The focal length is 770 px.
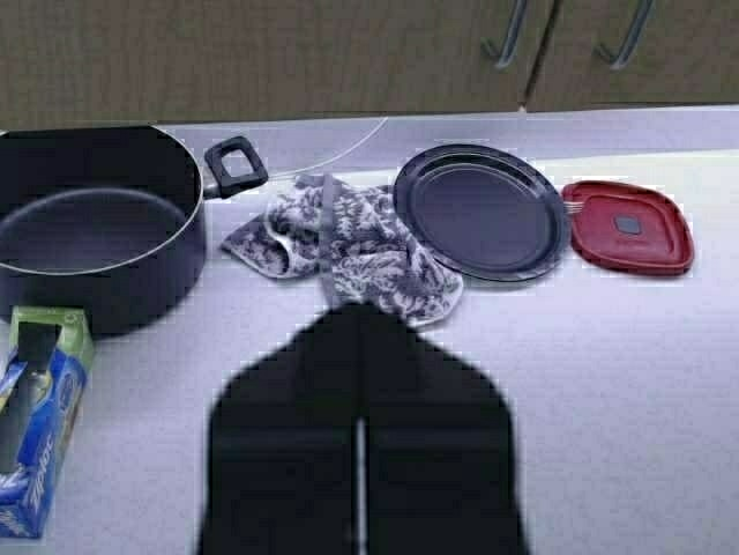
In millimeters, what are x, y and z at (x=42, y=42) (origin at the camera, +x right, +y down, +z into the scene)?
(-173, -135, 404)

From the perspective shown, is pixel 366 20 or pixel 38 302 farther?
pixel 38 302

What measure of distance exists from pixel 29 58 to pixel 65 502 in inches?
14.50

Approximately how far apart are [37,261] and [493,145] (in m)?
0.552

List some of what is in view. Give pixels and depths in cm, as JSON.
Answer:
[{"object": "patterned dish towel", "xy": [341, 244], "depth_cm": 81.6}]

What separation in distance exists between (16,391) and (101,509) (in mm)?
116

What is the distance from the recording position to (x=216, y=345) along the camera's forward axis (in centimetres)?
74.6

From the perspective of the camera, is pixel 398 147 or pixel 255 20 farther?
pixel 398 147

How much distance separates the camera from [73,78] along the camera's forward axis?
1.390ft

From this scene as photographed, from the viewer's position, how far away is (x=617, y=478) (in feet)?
2.300

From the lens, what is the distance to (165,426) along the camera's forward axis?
68.0 cm

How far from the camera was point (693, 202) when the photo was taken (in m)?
0.992

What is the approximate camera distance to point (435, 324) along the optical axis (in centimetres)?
79.9

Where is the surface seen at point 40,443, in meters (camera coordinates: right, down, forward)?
(-0.255, 0.111, 0.595)

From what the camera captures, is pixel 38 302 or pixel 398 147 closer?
pixel 38 302

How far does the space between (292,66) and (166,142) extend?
375mm

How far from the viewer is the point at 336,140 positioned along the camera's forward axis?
0.905 meters

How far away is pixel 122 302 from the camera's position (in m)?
0.699
